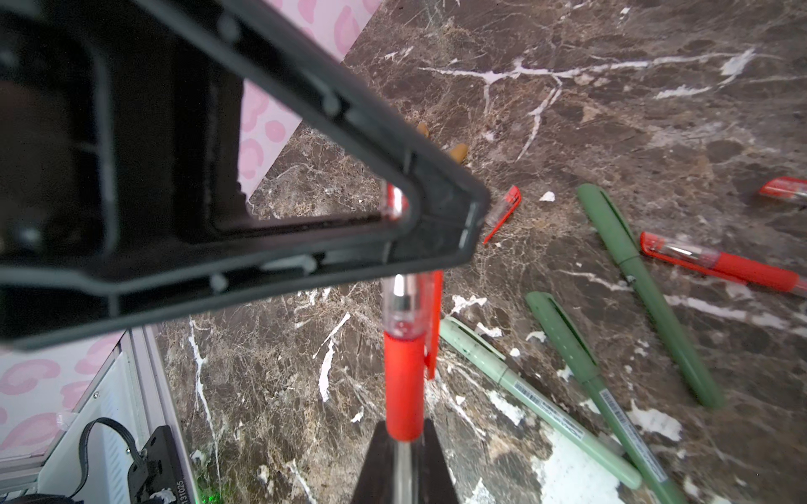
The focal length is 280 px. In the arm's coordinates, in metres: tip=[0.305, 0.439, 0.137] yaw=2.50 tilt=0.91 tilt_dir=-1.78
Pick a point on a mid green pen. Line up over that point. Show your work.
Mid green pen: pixel (606, 217)
Spot straight below the gripper: (484, 382)
Offset right in the picture: about 0.093 m
Offset up in the picture: about 0.099 m
Picture right, in the arm's axes = (cos(yaw), sin(yaw)) = (cos(2.50), sin(2.50)) = (-0.801, 0.598)
Picture up, in the arm's axes = (-sin(yaw), cos(yaw)) = (-0.598, -0.801)
Move = offset right * picture right + offset up * picture up = 0.093 * (-0.801, 0.598) + 0.099 * (-0.598, -0.801) = (-0.134, -0.024) m
Goal = tip + move = (0.305, 0.439) + (-0.134, -0.024) = (0.171, 0.415) m
Distance to move = sqrt((-0.134)^2 + (-0.024)^2) = 0.136 m
Lined up before moving (within 0.02 m)? 0.136 >= 0.02, so no
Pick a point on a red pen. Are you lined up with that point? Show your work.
Red pen: pixel (735, 268)
Spot straight below the gripper: (484, 382)
Offset right in the picture: about 0.146 m
Offset up in the picture: about 0.059 m
Picture right, in the arm's axes = (cos(yaw), sin(yaw)) = (cos(2.50), sin(2.50)) = (-0.801, 0.598)
Picture up, in the arm's axes = (-sin(yaw), cos(yaw)) = (-0.598, -0.801)
Move = offset right * picture right + offset up * picture up = 0.146 * (-0.801, 0.598) + 0.059 * (-0.598, -0.801) = (-0.152, 0.040) m
Goal = tip + move = (0.305, 0.439) + (-0.152, 0.040) = (0.153, 0.479) m
Distance to move = sqrt((-0.152)^2 + 0.040^2) = 0.157 m
Lined up (within 0.02 m)? 0.157 >= 0.02, so no
